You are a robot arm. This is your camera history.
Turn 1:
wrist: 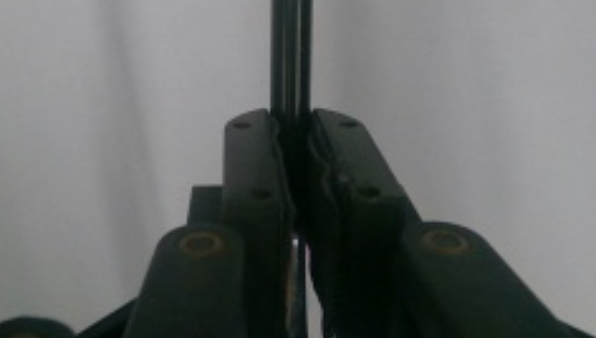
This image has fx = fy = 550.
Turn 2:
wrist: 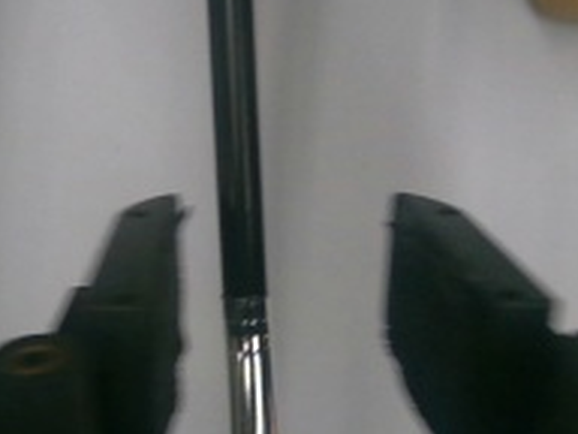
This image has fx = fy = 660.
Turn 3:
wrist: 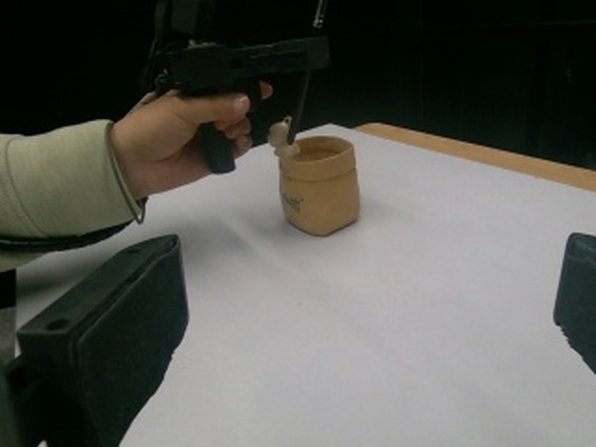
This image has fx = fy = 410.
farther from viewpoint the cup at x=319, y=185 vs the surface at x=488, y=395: the cup at x=319, y=185
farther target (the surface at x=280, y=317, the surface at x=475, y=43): the surface at x=475, y=43
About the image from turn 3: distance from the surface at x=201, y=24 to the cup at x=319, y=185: 16.4 centimetres
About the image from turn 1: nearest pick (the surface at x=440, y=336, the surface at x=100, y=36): the surface at x=440, y=336
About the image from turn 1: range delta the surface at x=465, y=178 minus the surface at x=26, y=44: 4.1 centimetres
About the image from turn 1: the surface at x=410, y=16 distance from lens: 19.1 centimetres
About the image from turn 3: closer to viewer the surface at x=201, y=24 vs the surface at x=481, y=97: the surface at x=201, y=24
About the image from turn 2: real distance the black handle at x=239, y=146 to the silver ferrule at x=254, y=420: 3.8 centimetres
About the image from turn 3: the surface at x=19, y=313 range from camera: 35.4 centimetres
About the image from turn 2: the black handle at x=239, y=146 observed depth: 8.7 centimetres
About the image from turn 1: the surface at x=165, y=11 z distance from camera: 17.3 centimetres
